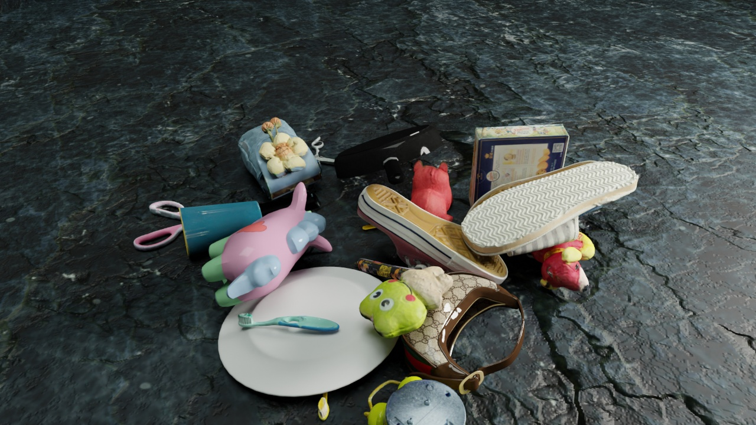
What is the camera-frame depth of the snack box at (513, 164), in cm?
90.5
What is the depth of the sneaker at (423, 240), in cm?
79.1
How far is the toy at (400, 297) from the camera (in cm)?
65.6
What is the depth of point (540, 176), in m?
0.832
